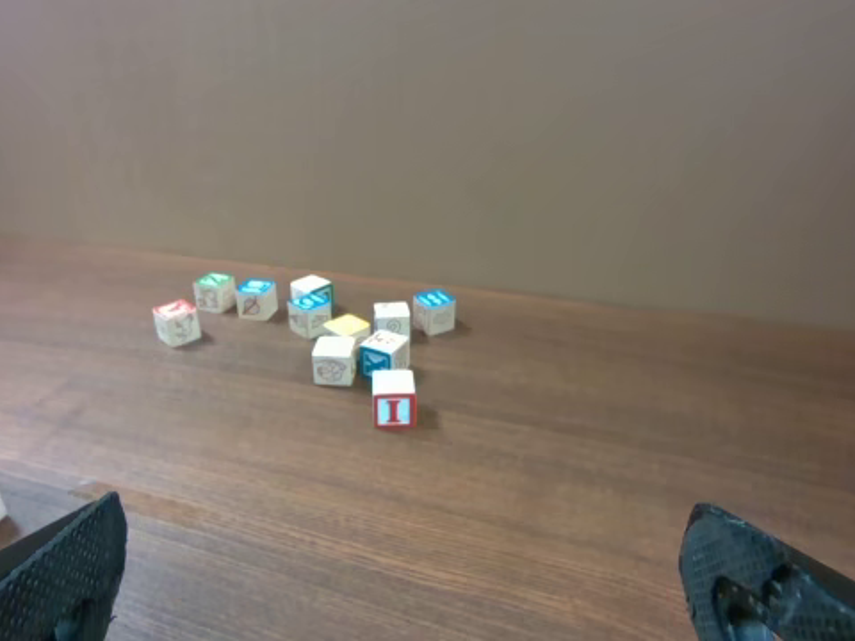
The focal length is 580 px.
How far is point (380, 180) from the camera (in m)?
0.620
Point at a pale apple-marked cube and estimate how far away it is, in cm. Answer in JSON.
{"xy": [335, 348], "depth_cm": 45.8}
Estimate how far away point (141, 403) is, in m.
0.440
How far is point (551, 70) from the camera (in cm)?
52.5
